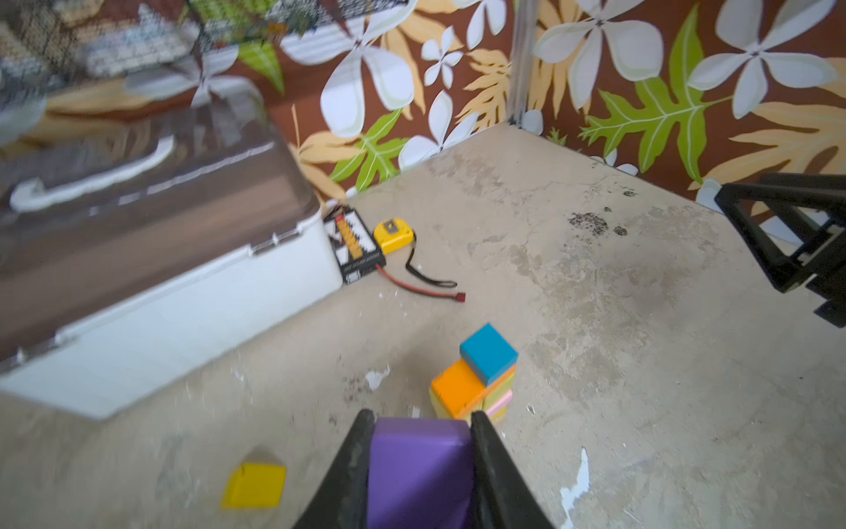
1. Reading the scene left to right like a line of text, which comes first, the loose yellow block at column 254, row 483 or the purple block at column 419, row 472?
the loose yellow block
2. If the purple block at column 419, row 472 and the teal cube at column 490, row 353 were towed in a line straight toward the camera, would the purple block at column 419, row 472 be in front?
yes
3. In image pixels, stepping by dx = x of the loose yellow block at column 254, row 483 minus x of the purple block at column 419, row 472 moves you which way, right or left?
left
